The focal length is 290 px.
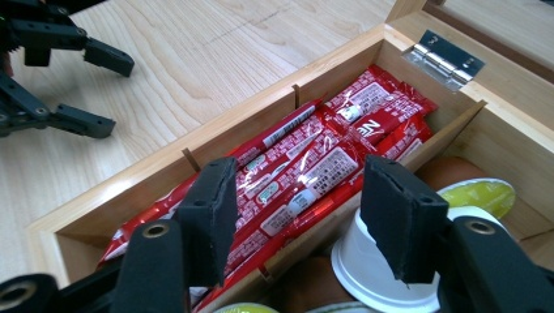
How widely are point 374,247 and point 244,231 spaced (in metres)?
0.059

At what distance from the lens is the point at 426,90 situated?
0.553ft

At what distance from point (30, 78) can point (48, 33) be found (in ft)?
0.320

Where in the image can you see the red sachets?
[307, 176]

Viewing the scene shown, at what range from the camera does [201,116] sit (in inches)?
9.72

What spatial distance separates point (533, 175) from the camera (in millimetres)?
141

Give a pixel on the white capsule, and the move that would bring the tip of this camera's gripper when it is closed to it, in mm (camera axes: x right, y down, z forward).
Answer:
(366, 265), offset (30, 40, 9)

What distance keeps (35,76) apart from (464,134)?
384mm

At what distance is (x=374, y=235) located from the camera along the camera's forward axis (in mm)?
90

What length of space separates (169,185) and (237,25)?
0.734 feet

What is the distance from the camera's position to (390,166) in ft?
0.290

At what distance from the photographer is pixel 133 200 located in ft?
0.466

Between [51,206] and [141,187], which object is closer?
[141,187]

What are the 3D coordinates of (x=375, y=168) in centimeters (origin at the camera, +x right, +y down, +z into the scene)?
(3.1, 0.4, 8.9)

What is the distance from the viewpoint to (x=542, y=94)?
137mm

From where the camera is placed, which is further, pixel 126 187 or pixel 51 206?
pixel 51 206

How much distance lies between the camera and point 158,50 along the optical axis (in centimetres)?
29.5

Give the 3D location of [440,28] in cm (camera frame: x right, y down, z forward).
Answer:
(9.5, -7.4, 16.2)
